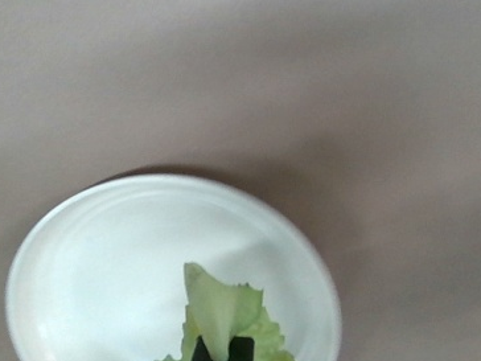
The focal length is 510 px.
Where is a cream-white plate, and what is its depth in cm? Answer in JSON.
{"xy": [94, 295], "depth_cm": 32.6}
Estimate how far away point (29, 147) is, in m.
0.296
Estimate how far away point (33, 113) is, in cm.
28.8
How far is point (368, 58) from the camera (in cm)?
27.0
